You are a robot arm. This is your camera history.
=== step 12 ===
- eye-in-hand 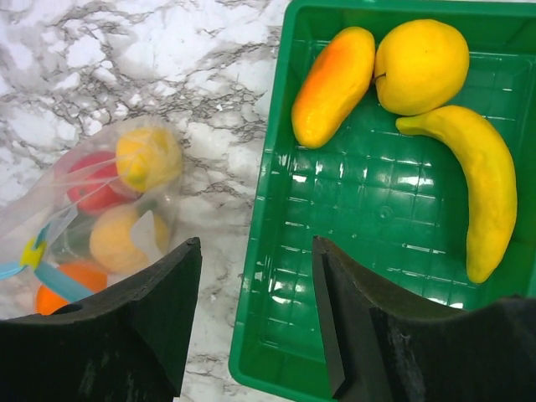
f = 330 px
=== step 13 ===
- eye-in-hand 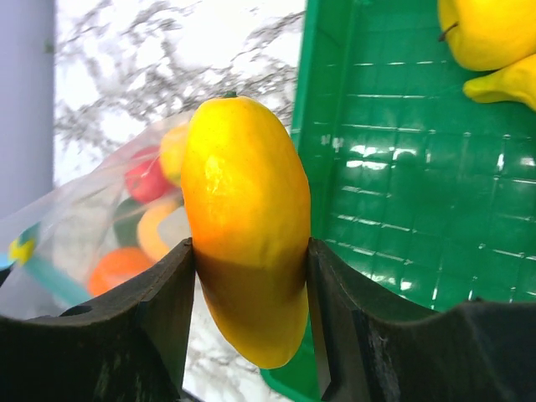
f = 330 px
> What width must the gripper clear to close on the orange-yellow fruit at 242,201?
Probably around 4.7 cm.
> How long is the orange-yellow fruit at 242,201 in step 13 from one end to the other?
It measures roughly 11.6 cm.
